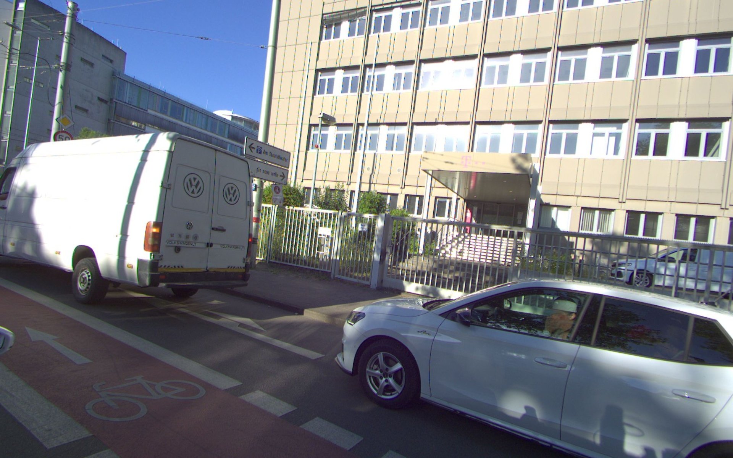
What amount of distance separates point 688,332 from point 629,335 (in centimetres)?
44

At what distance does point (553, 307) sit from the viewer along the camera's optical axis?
3.28 m

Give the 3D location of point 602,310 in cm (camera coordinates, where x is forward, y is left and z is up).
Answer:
(291, -181, -53)

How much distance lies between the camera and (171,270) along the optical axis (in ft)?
17.4

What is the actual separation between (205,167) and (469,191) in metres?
18.4

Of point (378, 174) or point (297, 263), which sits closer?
point (297, 263)

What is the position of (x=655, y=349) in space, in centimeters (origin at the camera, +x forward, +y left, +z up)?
(312, -238, -88)

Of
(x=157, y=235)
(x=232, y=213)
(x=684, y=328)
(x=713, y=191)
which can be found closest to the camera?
(x=684, y=328)

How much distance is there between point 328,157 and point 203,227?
26.7 m

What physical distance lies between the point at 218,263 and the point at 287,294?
2.68m

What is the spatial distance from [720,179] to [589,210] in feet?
24.0

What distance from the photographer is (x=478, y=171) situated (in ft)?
54.2

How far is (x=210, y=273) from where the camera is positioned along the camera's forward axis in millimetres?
5821

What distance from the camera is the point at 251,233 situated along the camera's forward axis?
21.7 ft

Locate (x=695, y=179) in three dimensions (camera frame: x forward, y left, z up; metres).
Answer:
(21.16, -18.37, 3.24)

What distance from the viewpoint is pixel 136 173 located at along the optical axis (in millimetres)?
5347

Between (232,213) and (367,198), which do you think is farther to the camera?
(367,198)

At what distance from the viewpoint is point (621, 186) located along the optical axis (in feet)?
74.1

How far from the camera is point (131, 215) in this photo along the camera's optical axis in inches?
207

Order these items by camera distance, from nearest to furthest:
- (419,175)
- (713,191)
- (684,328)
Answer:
(684,328) < (713,191) < (419,175)

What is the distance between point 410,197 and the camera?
29.9 m

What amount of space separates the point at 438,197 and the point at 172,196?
77.3ft

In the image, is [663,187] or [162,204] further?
[663,187]
